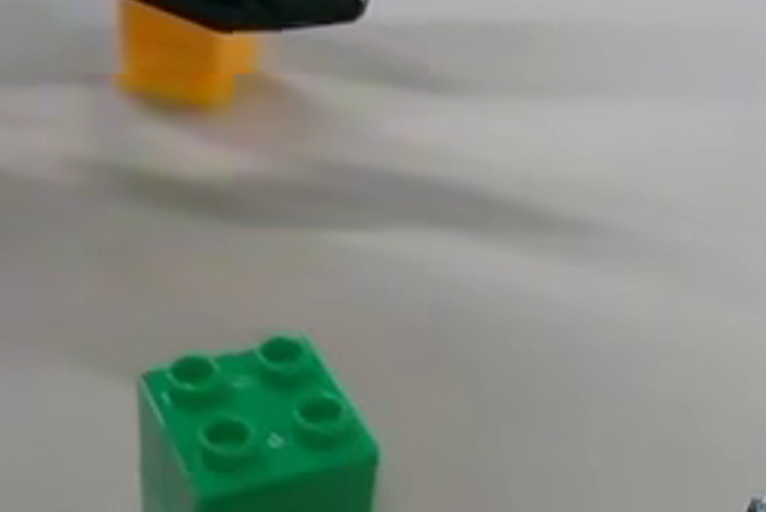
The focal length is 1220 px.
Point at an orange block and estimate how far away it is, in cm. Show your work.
Pixel: (188, 53)
Endpoints: (120, 45), (238, 80)
Size in pixels = sqrt((238 - 120)^2 + (80 - 45)^2) = 123 px
True size: about 3.3 cm
Depth = focal length * true size / size in pixels = 1220 * 3.3 / 123 = 32.7 cm
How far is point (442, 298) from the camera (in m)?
0.27
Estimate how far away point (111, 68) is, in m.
0.34
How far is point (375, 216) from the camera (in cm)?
29.2
